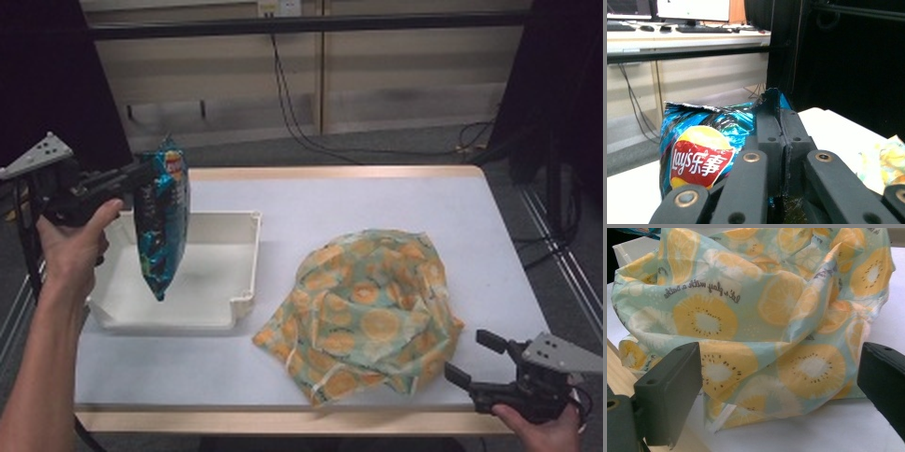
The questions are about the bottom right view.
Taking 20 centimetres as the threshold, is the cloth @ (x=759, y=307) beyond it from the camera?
No
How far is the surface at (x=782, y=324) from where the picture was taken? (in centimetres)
Maybe 14.4 centimetres.
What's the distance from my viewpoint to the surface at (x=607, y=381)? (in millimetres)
Somewhere near 278 millimetres.
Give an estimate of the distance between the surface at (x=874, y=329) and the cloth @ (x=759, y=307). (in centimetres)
I'd say 17.3 centimetres.
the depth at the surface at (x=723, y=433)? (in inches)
I'd say 7.1 inches.
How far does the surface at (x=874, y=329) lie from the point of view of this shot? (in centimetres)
Estimated at 24.0 centimetres.
